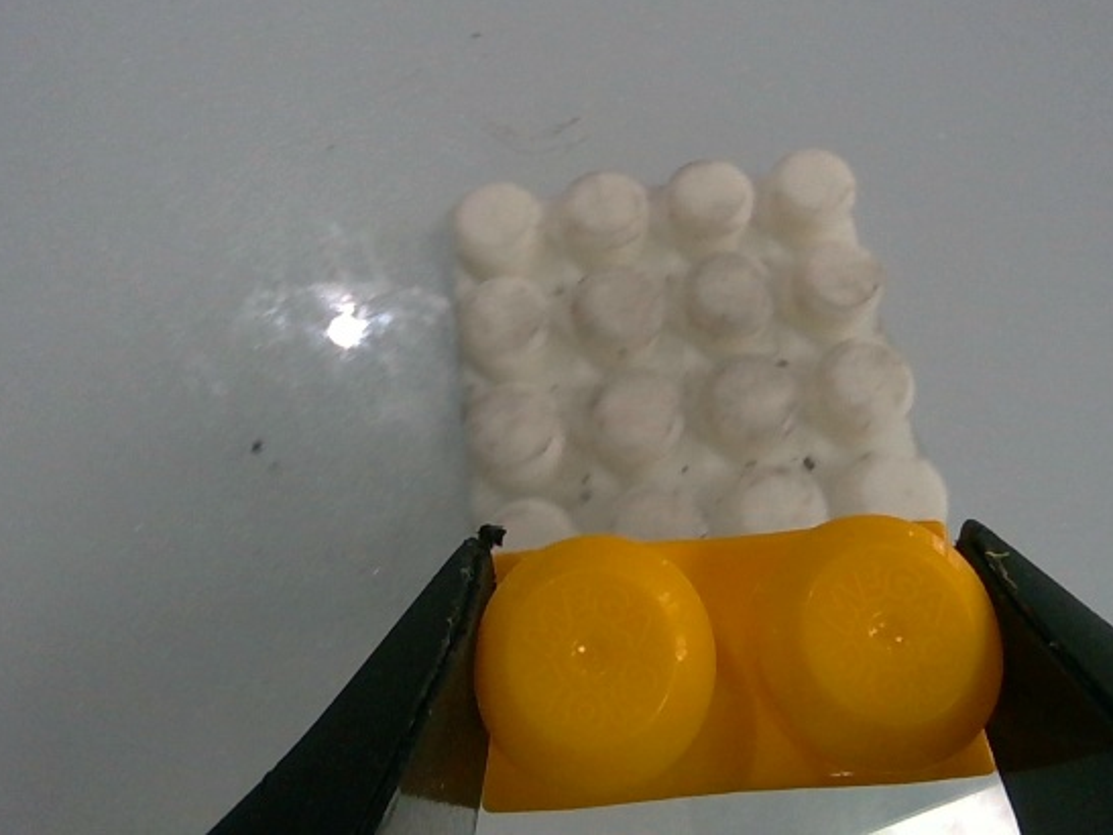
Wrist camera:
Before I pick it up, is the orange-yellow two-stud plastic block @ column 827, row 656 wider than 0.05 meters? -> no
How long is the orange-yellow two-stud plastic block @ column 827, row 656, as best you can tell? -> 0.055 meters
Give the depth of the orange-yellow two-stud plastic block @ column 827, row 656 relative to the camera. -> 0.084 meters
